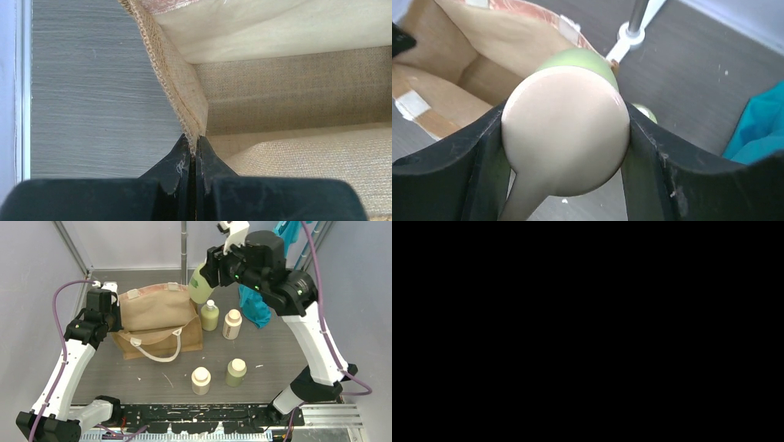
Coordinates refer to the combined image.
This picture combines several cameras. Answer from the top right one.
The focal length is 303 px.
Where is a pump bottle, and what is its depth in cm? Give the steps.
Pixel: (573, 112)
Endpoints: (522, 81), (581, 194)
Span in pixels = √((581 − 522)² + (194 − 81)²) = 127 px
True span ≈ 4.8 cm
Distance = focal length × true span ÷ span in pixels = 303 × 4.8 ÷ 127 = 11.5 cm
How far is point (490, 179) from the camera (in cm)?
10.1
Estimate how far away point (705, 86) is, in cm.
62.6
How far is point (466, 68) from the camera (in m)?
0.632
